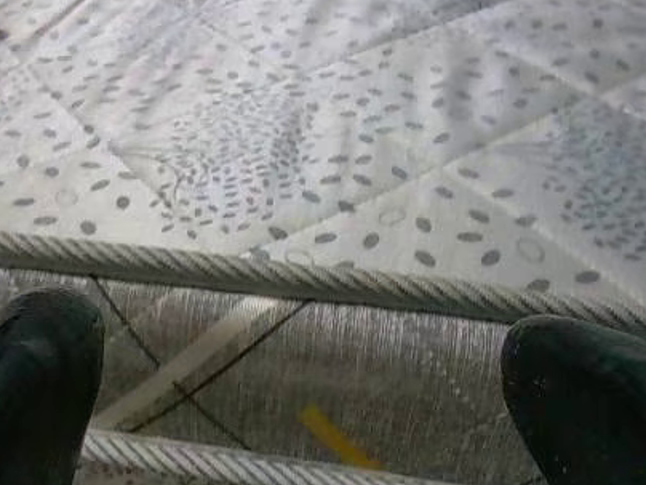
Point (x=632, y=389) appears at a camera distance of 7.3 centimetres.
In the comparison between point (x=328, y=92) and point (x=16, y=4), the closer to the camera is point (x=328, y=92).
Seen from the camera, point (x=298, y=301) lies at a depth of 21.7 centimetres.
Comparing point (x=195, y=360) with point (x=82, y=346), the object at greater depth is point (x=195, y=360).
